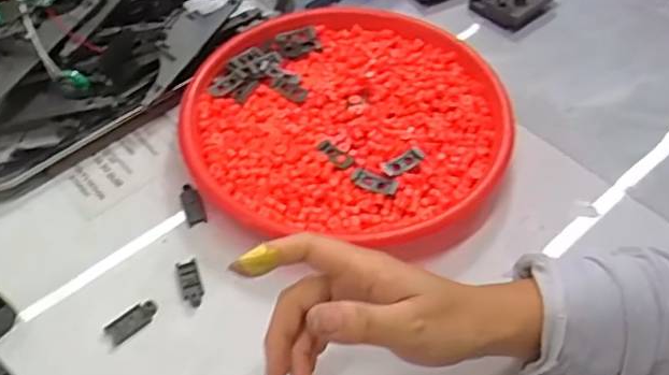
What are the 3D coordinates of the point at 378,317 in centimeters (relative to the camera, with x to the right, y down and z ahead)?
(2.1, 6.2, 29.5)

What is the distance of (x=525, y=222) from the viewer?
0.468 meters

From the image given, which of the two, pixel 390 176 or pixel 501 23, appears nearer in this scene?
pixel 390 176

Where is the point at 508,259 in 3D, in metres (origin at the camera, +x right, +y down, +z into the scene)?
(0.125, 0.052, 0.454)

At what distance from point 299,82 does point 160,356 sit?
0.259 m

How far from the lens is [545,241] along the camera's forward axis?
1.532ft

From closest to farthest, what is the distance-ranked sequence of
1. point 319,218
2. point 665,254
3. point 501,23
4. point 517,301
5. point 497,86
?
point 517,301 < point 665,254 < point 319,218 < point 497,86 < point 501,23

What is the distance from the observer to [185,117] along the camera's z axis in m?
0.493

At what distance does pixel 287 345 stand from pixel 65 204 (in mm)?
241

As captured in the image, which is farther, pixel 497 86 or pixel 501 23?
pixel 501 23

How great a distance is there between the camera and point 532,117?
532mm

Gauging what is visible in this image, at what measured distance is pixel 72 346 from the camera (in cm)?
39.6

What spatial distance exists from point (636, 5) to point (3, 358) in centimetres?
63.0

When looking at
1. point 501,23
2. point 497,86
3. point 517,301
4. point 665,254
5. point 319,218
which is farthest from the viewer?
point 501,23

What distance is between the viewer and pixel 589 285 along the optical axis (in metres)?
0.358

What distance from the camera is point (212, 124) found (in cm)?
49.4

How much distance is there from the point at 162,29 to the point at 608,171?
0.378 m

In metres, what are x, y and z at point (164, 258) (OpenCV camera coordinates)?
(-0.122, 0.051, 0.439)

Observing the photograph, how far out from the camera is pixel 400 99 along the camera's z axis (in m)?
0.522

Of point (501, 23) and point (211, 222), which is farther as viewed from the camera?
point (501, 23)

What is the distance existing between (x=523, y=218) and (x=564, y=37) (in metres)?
0.232

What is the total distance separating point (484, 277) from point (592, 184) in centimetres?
12.1

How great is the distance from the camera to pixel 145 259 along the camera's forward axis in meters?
0.435
